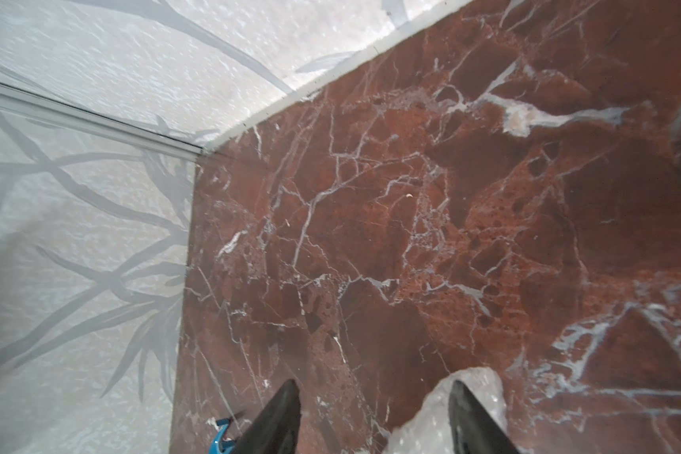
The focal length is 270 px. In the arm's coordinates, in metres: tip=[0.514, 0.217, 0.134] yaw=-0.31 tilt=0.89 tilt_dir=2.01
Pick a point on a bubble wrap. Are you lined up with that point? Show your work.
Bubble wrap: at (418, 452)
Where the gripper would land if it went straight down: (485, 336)
Gap right in the image ≈ -0.052 m
Gap up in the image ≈ -0.086 m
Image right, in the arm's axes = (cos(yaw), sin(yaw)) = (cos(-0.31), sin(-0.31)) = (0.952, -0.305)
Image up, in the arm's axes = (-sin(yaw), cos(yaw)) = (0.305, 0.952)
Move = gap right × image right + gap up × image up = -0.052 × (0.952, -0.305) + (-0.086) × (0.305, 0.952) = (-0.076, -0.066) m
New position = tip + move = (0.514, 0.217) + (-0.076, -0.066) = (0.438, 0.151) m
Distance to move = √((-0.076)² + (-0.066)²) = 0.101 m
Lined up (within 0.02 m)? 0.101 ≥ 0.02, so no
